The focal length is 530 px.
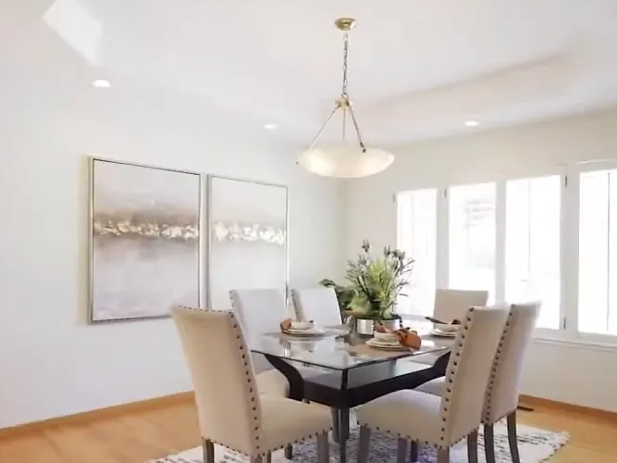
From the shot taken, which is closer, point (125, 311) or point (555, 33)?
point (555, 33)

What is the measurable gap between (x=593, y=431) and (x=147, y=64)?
407 cm

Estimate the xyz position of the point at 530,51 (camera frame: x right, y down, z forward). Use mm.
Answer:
(1531, -1231, 3750)

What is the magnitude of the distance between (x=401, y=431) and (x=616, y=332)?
245 cm

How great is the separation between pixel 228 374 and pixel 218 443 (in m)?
0.40

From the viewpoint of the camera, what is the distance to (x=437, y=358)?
3169 mm

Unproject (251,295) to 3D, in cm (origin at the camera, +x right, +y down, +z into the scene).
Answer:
(-40, 45, 368)

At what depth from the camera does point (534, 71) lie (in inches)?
158

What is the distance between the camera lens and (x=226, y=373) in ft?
7.88

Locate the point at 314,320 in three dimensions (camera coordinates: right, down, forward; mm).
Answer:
(50, 691, 4058)

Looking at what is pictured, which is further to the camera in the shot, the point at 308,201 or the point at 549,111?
the point at 308,201

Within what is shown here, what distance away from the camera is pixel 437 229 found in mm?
5333

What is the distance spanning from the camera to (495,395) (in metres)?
2.85

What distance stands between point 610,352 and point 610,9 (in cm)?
261

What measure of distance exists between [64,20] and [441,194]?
3604 millimetres

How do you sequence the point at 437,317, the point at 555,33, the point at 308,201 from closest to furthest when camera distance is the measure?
the point at 555,33 < the point at 437,317 < the point at 308,201

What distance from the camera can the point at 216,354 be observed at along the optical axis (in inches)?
94.4

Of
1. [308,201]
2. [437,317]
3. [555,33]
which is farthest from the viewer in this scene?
[308,201]

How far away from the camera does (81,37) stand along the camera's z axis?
3.15 m

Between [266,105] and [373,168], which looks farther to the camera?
[266,105]

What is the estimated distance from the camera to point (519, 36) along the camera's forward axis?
350 centimetres

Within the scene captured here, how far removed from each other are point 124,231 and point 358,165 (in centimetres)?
204

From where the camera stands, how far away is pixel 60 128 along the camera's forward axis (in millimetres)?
4041
